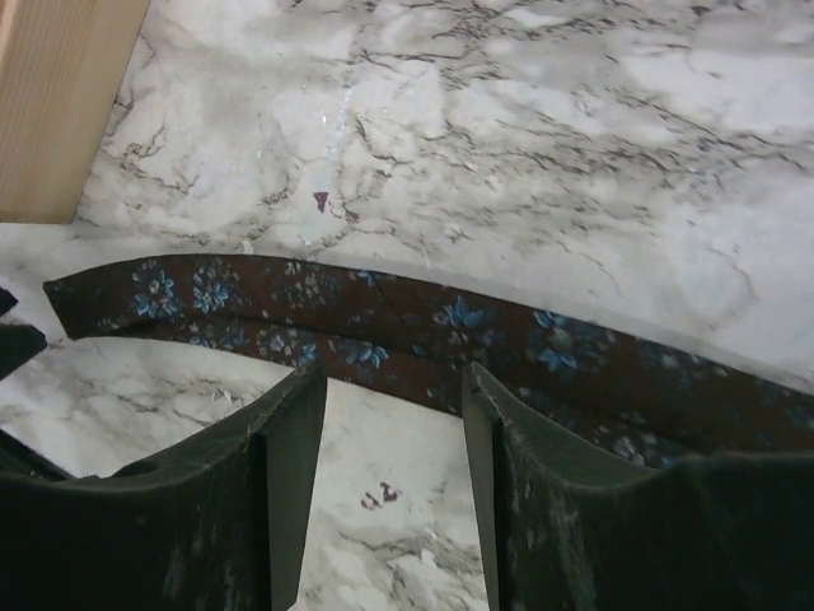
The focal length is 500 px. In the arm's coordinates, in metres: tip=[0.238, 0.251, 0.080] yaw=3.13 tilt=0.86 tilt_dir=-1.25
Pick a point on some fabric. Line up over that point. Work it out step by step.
Fabric: pixel (388, 334)
Where the gripper would land: (445, 348)
Offset right in the picture ≈ -0.025 m
Offset up in the picture ≈ 0.005 m
Picture right, in the arm's axes = (cos(yaw), sin(yaw)) = (cos(3.13), sin(3.13)) = (-1.000, 0.012)
Picture up, in the arm's axes = (-sin(yaw), cos(yaw)) = (-0.012, -1.000)
Move = offset right * picture right + offset up * picture up = -0.025 * (-1.000, 0.012) + 0.005 * (-0.012, -1.000) = (0.025, -0.005) m
Target = tip + move = (0.238, 0.251) + (0.025, -0.005) = (0.263, 0.246) m
Length of the move = sqrt(0.025^2 + (-0.005)^2) = 0.025 m
Lined up to begin with (within 0.02 m)? 0.025 >= 0.02, so no
